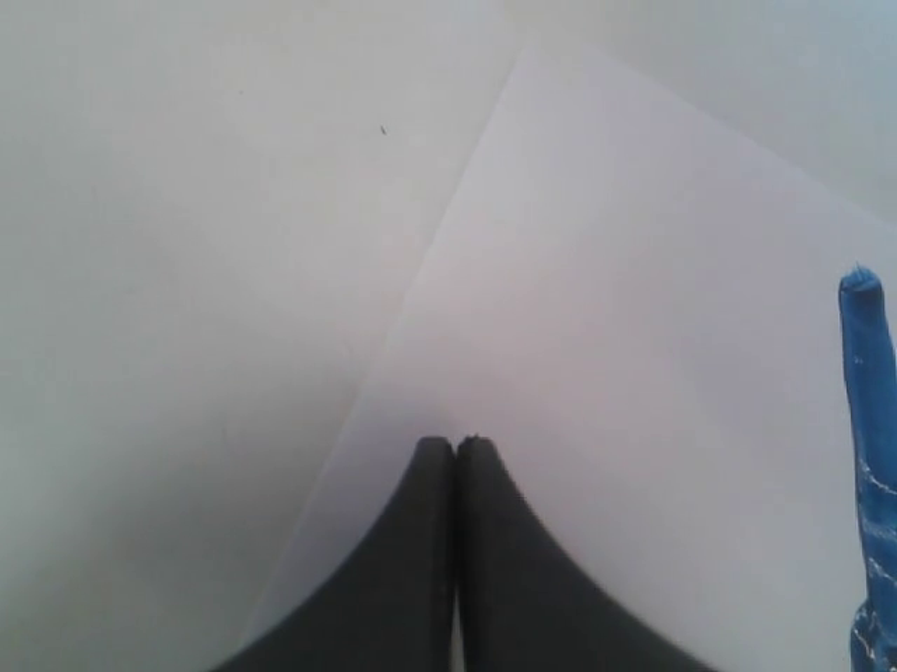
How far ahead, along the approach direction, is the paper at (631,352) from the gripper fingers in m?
Around 0.049 m.

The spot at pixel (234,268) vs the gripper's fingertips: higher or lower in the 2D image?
Higher.

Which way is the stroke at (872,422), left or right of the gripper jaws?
Right.

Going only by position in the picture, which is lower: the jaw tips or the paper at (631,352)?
The jaw tips.

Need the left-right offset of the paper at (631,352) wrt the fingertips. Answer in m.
Right by 0.042 m.

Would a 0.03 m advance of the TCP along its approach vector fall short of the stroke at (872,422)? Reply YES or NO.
YES.

